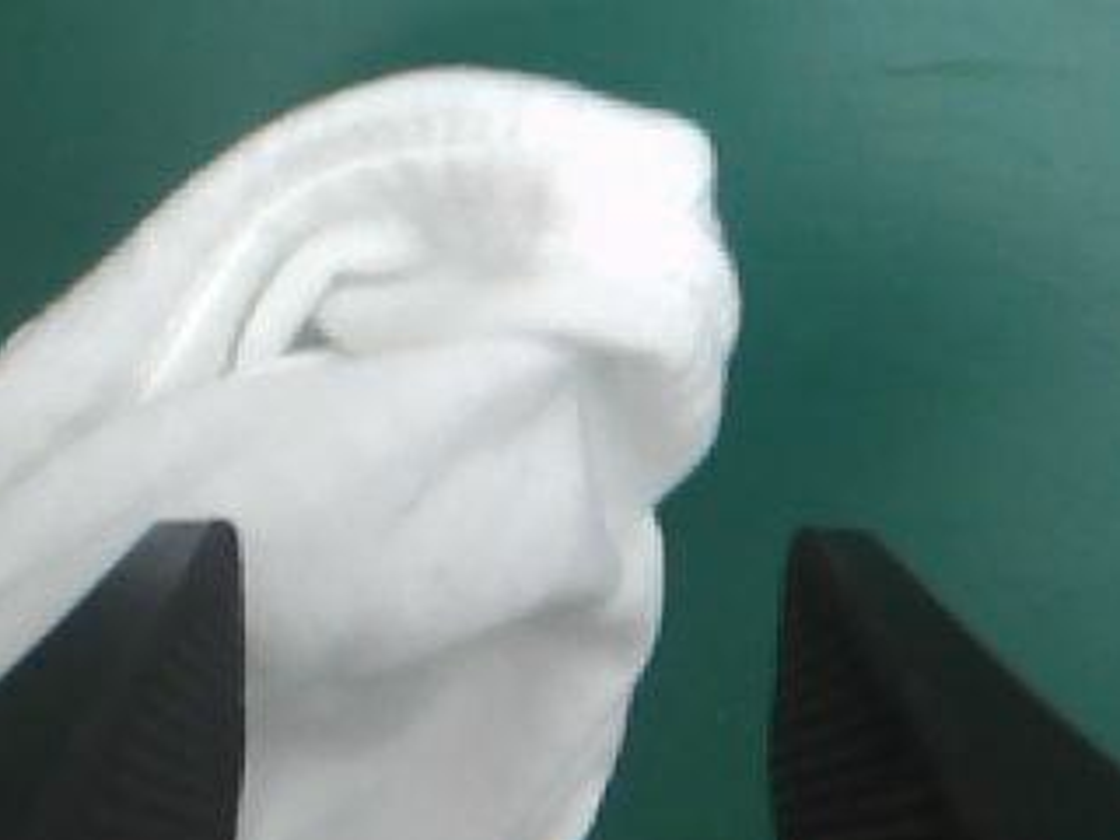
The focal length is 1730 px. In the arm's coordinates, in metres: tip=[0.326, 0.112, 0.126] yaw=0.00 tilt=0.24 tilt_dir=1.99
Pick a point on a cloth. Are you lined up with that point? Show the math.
Cloth: at (418, 337)
Going straight down, the gripper lands at: (521, 588)
Offset right in the picture ≈ -0.009 m
Offset up in the picture ≈ 0.018 m
Picture right, in the arm's axes = (cos(yaw), sin(yaw)) = (cos(0.00), sin(0.00)) = (1.000, 0.000)
Picture up, in the arm's axes = (-sin(yaw), cos(yaw)) = (0.000, 1.000)
Move = offset right × picture right + offset up × picture up = -0.009 × (1.000, 0.000) + 0.018 × (0.000, 1.000) = (-0.009, 0.018) m
Target = tip + move = (0.326, 0.112) + (-0.009, 0.018) = (0.317, 0.130) m
Length of the move = √((-0.009)² + 0.018²) = 0.02012 m
Lined up (within 0.02 m)? 0.02012 ≥ 0.02, so no
